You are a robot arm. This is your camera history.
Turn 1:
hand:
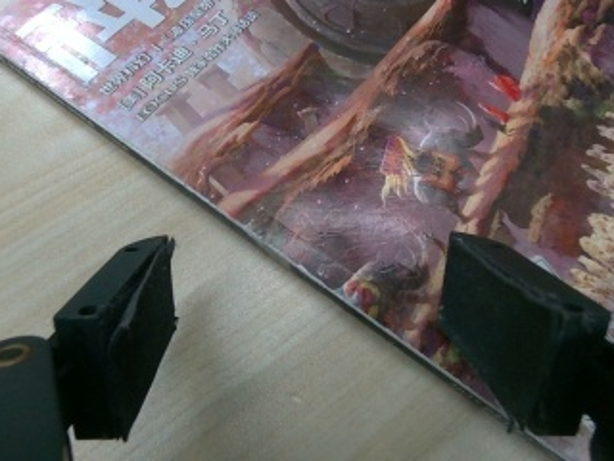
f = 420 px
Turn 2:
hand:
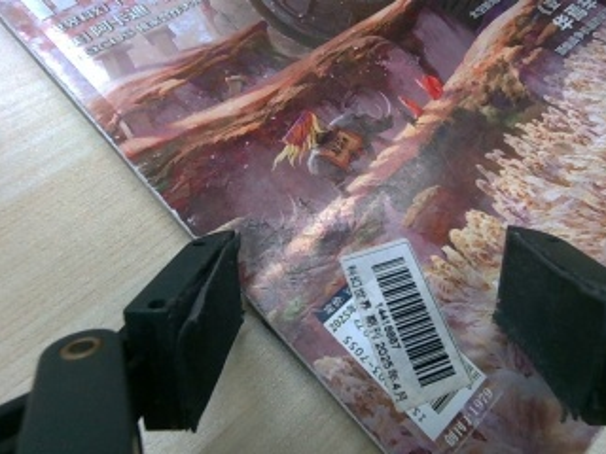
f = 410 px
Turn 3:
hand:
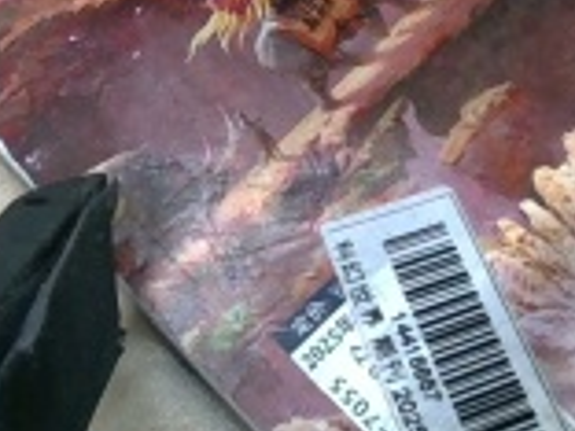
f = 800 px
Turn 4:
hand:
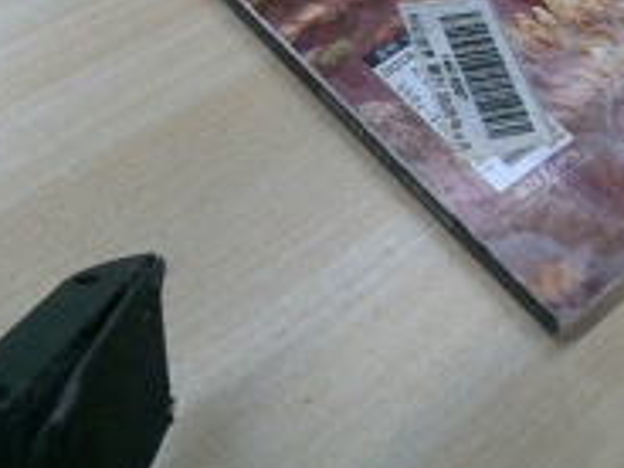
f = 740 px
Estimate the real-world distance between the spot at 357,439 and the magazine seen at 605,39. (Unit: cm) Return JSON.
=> {"answer_cm": 9.5}
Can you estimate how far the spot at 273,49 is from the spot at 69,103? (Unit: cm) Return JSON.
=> {"answer_cm": 4.2}
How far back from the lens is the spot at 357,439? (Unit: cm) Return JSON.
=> {"answer_cm": 11.6}
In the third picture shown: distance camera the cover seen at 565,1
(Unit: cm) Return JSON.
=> {"answer_cm": 12.9}
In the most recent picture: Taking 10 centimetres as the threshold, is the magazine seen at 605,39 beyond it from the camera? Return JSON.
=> {"answer": true}
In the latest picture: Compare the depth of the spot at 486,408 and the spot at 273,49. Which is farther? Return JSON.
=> {"answer": "spot at 273,49"}
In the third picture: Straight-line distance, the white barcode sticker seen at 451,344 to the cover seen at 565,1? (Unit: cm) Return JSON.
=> {"answer_cm": 6.2}
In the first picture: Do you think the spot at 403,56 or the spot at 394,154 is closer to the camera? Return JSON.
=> {"answer": "spot at 394,154"}
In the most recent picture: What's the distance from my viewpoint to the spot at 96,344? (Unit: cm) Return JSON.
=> {"answer_cm": 7.7}
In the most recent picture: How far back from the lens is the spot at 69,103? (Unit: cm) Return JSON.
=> {"answer_cm": 14.9}
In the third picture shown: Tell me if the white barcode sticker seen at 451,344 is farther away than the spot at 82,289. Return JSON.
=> {"answer": true}
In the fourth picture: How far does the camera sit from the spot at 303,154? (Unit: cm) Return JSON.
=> {"answer_cm": 14.3}
